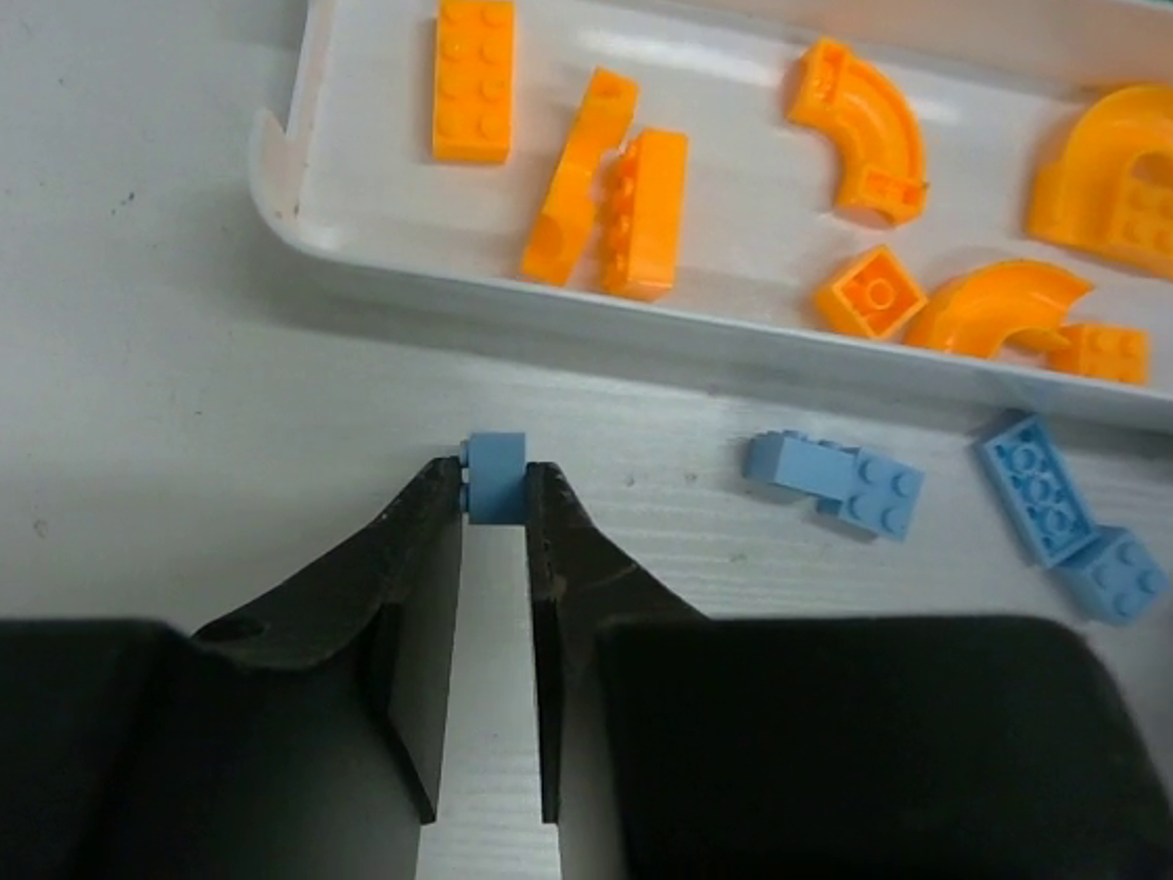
### How far from the camera would you say the small blue lego near (1046, 508) is? Measure in cm. Roughly is fine.
Approximately 19 cm.

### Check the length of the small blue lego near (1046, 508). Measure in cm. Roughly is fine.
Approximately 3 cm.

